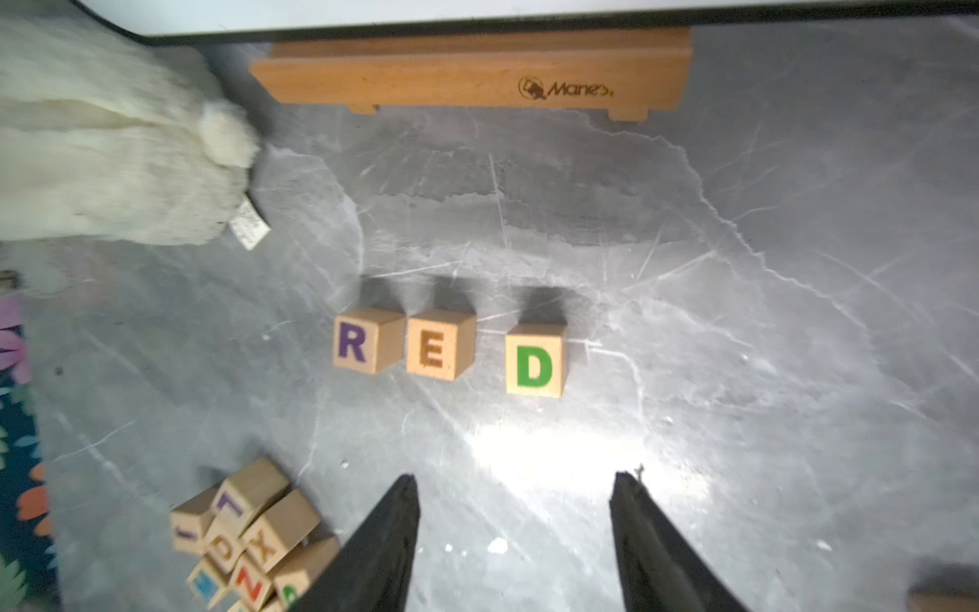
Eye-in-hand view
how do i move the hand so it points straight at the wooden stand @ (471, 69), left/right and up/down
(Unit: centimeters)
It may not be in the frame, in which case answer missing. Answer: Left: 1.4 cm, then up: 10.4 cm
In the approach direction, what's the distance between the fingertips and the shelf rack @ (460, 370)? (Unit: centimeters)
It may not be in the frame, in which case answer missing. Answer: missing
